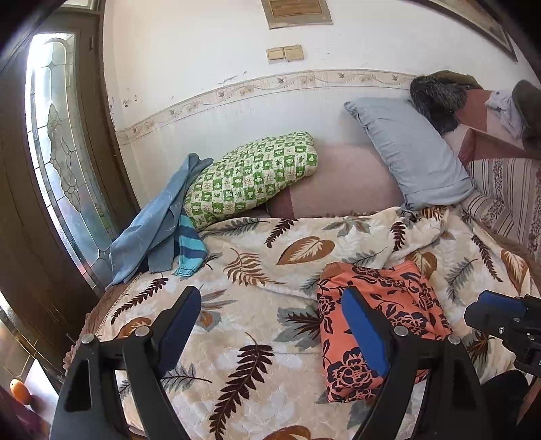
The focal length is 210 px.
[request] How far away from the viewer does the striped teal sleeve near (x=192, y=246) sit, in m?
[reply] 0.628
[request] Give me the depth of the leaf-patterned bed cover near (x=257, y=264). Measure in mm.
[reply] 542
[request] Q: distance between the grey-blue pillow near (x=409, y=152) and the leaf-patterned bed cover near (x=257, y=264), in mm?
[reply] 652
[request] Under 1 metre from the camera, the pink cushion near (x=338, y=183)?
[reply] yes
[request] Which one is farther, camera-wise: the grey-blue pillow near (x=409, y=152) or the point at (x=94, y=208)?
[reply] point at (x=94, y=208)
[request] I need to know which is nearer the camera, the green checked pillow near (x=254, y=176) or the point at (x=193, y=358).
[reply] point at (x=193, y=358)
